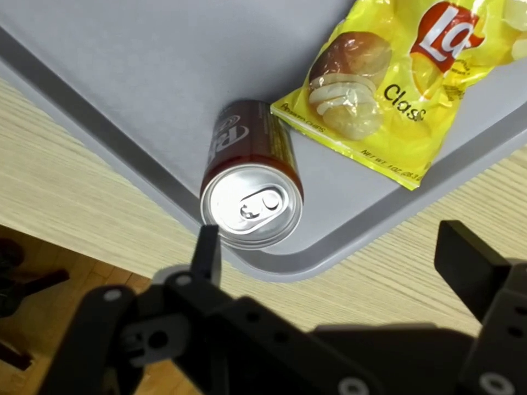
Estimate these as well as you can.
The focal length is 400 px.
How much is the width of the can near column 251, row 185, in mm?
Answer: 49 mm
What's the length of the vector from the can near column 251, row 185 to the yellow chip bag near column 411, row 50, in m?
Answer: 0.123 m
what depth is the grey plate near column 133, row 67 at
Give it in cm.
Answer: 27.7 cm
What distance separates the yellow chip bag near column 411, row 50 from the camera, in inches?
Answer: 9.0 in
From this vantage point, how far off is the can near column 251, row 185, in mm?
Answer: 206 mm
